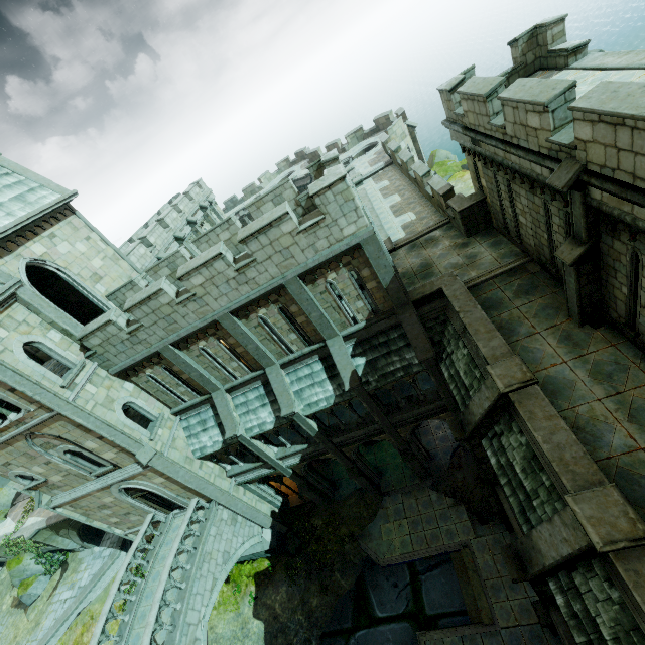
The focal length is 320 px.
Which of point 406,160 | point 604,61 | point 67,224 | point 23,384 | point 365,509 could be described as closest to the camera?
point 604,61

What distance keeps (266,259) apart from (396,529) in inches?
634

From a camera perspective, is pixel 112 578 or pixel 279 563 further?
pixel 112 578

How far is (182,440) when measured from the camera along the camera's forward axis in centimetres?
1659

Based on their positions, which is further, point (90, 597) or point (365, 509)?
point (90, 597)

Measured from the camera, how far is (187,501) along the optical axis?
17062mm

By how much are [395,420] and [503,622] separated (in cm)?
887

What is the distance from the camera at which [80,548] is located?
26.5 meters

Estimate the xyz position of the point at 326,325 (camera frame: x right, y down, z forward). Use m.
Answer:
(0.15, 0.10, 13.31)

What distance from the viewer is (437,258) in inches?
591

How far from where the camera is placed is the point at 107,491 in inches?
634

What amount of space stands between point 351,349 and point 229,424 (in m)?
6.90

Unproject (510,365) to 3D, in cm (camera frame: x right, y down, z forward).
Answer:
(511, 117, 877)

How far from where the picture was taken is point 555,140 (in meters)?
7.18

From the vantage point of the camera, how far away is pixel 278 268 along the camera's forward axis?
11664 mm

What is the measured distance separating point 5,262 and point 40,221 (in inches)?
119

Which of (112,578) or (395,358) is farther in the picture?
(112,578)

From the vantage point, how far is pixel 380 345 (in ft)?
45.2

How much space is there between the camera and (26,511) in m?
26.2

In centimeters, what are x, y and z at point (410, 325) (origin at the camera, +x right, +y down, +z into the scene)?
(350, 10, 1280)

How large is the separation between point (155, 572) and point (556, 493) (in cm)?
1782

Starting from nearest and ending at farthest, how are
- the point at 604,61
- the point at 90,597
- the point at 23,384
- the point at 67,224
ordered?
the point at 604,61
the point at 23,384
the point at 67,224
the point at 90,597

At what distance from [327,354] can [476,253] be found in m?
7.81
